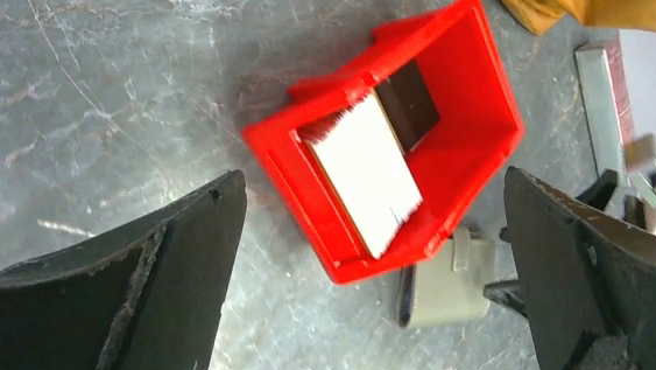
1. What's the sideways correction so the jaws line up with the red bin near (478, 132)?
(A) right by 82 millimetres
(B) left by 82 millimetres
(A)
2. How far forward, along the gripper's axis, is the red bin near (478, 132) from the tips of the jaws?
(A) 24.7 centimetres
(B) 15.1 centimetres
(B)
